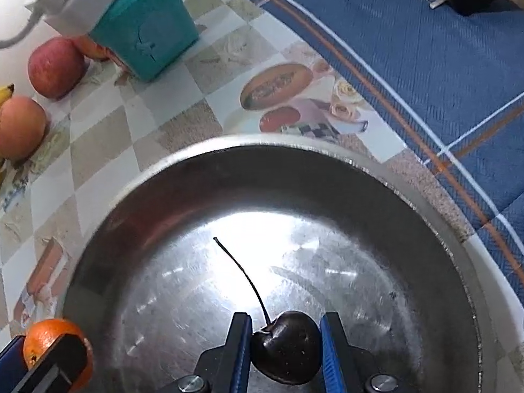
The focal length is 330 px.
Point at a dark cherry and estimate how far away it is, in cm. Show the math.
Pixel: (287, 347)
Edges: (260, 371), (319, 330)
Apparent size = sqrt((319 - 260)^2 + (371 - 330)^2) = 72 px
Real size: about 2.6 cm
Distance = focal length * real size / apparent size = 330 * 2.6 / 72 = 11.9 cm
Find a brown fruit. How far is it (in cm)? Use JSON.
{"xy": [56, 64], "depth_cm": 25.9}
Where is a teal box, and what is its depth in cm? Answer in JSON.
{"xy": [148, 26], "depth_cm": 20.7}
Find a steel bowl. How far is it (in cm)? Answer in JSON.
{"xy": [326, 231], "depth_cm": 16.8}
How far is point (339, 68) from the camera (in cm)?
20.1
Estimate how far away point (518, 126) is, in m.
0.157
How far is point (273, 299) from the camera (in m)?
0.167
